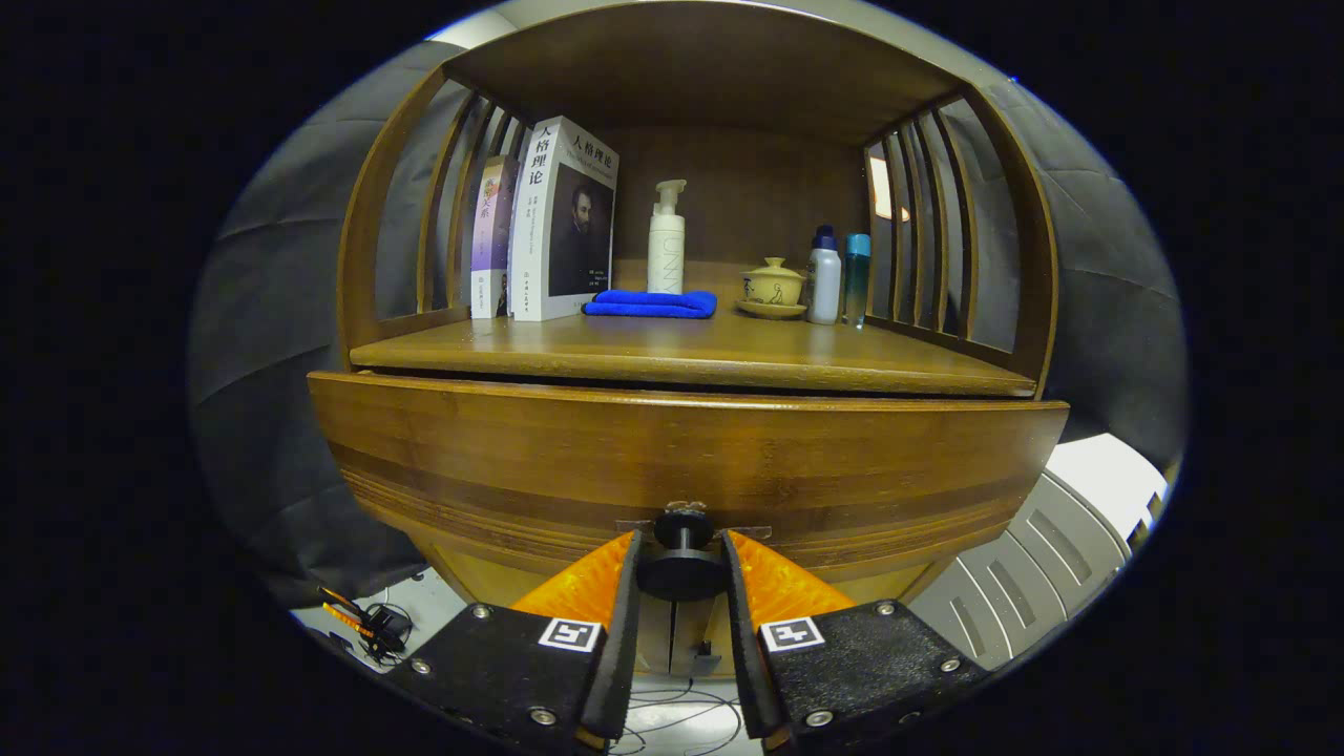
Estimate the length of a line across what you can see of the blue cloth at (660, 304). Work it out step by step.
True size ≈ 13.8 cm
Opposite edges: (586, 303), (715, 305)
Size in pixels = √((715 − 586)² + (305 − 303)²) = 129 px
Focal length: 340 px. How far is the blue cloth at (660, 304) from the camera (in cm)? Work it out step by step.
Depth = focal length × true size ÷ size in pixels = 340 × 13.8 ÷ 129 = 36.4 cm
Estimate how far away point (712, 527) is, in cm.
13.3
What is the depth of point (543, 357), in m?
0.166
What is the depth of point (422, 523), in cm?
16.5
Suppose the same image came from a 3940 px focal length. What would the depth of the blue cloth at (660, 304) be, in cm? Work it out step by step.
Depth = focal length × true size ÷ size in pixels = 3940 × 13.8 ÷ 129 = 421.5 cm
